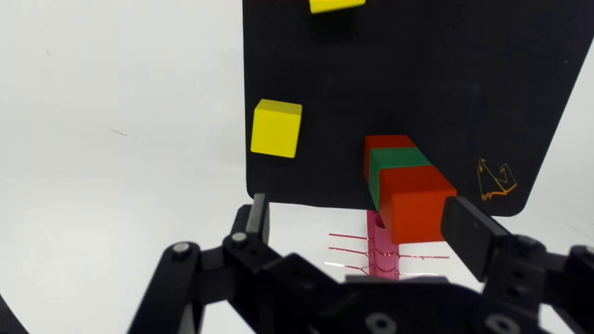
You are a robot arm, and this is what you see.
Depth of the green cube at (399, 157) from the viewer, in cm? Answer: 33.1 cm
Which is nearer to the camera, would you say: pixel (80, 253) or the red cube at (388, 140)? Answer: the red cube at (388, 140)
what depth is the black mat at (324, 70) at
(in cm) Answer: 37.9 cm
What is the depth value of pixel (390, 75), in cm? Answer: 37.8 cm
Work out how far pixel (207, 148) is from the camera's viewpoint. (in cm) Answer: 42.7 cm
Taking depth into account, what's the distance between pixel (521, 149) and pixel (390, 75), in cm? Answer: 18.6 cm
